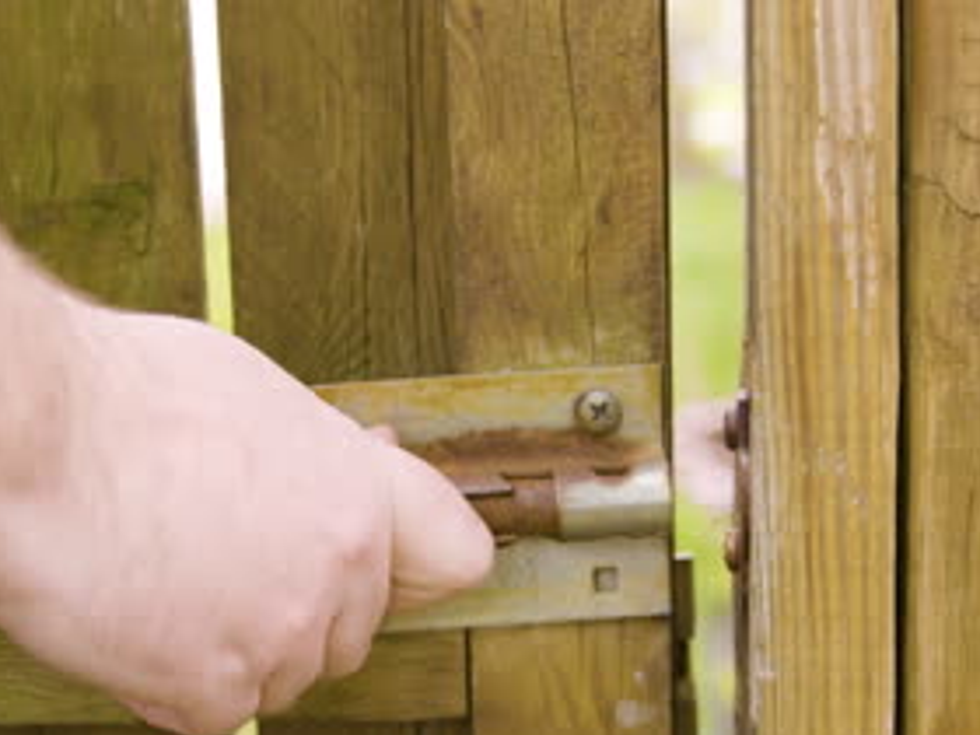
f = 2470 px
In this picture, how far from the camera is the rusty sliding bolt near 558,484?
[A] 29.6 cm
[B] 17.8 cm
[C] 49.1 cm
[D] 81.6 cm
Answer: C
